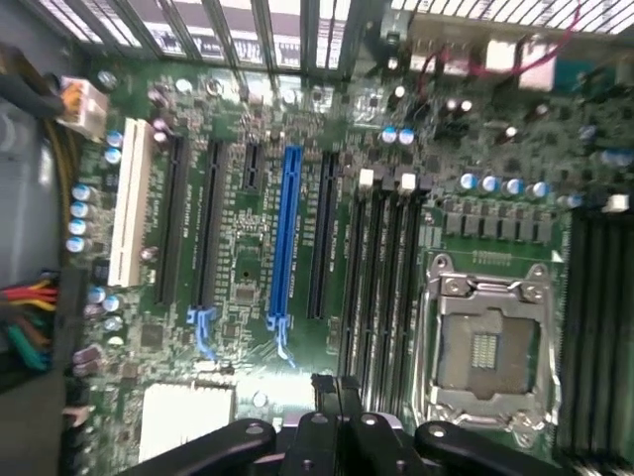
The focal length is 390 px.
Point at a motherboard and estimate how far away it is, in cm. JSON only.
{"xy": [369, 228], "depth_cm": 21.4}
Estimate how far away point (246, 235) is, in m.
0.21
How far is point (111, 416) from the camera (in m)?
0.21
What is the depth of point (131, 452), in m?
0.21
